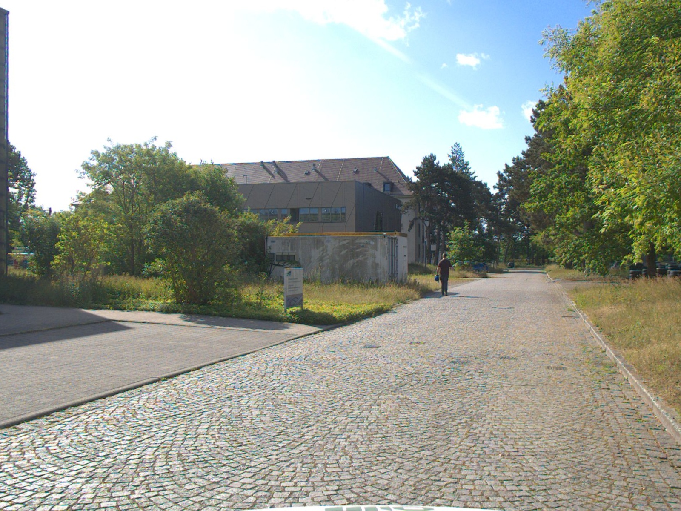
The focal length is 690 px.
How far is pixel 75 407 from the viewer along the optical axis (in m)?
7.08

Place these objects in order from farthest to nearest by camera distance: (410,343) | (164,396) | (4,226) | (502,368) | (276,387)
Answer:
(4,226) > (410,343) > (502,368) > (276,387) > (164,396)

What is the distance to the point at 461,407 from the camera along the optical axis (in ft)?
23.3

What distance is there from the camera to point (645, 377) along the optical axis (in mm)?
8709

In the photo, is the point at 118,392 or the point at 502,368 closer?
the point at 118,392

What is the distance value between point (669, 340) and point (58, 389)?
8111mm

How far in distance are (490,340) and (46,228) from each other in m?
16.7

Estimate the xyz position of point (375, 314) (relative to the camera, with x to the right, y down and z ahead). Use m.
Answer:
(1.03, 1.67, 20.41)

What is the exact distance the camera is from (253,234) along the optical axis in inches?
1299

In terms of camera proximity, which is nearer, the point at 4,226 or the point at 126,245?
the point at 4,226

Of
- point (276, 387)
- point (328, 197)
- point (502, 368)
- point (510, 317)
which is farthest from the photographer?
point (328, 197)

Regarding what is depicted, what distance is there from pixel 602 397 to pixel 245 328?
8687 millimetres

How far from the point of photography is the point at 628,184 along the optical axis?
662 centimetres

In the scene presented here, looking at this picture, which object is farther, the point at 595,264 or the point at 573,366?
the point at 595,264

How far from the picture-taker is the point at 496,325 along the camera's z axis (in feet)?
53.9

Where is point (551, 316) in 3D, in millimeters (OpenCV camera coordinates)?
(5968, 1636, 19446)

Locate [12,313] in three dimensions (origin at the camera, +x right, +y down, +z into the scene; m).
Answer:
(-7.71, 1.29, 16.18)

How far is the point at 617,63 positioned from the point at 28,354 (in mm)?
9014

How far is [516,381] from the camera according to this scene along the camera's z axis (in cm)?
872

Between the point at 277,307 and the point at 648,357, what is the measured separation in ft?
35.2

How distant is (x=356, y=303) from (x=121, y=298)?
23.4 feet

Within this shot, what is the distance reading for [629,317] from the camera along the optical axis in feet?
51.2

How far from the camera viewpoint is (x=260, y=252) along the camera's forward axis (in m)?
33.3
